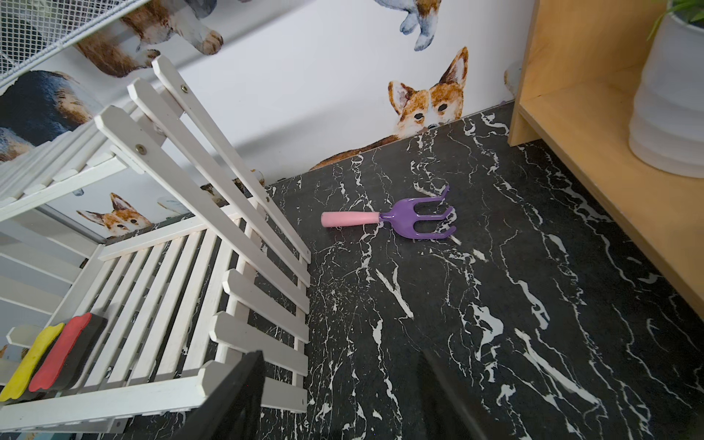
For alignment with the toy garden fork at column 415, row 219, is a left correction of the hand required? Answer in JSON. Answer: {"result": false}
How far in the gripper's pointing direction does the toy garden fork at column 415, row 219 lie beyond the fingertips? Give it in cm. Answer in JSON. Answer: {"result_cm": 28.0}
